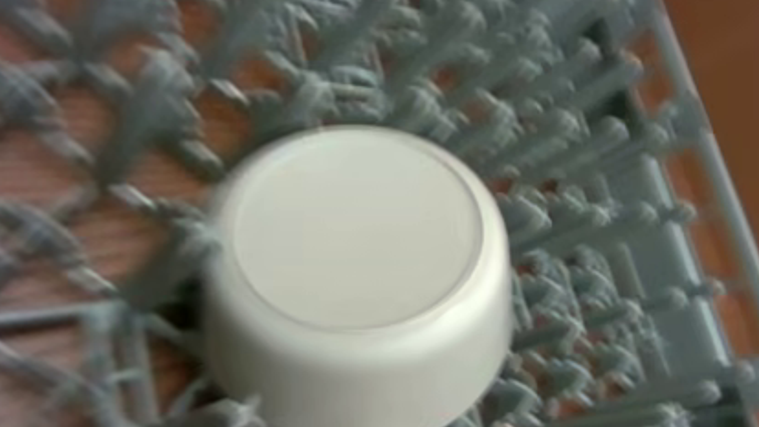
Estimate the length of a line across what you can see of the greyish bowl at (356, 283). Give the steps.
Real size ≈ 9.3 cm
Edges: (204, 289), (510, 289)
Size in pixels = 510 - 204 = 306 px
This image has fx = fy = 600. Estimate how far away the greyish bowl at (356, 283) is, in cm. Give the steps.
Depth = focal length × real size / size in pixels = 600 × 9.3 / 306 = 18.2 cm
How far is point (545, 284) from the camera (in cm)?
35.3
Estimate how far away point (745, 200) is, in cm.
56.3
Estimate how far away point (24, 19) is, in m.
0.230
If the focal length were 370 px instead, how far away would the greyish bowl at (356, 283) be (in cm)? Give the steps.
Depth = focal length × real size / size in pixels = 370 × 9.3 / 306 = 11.2 cm
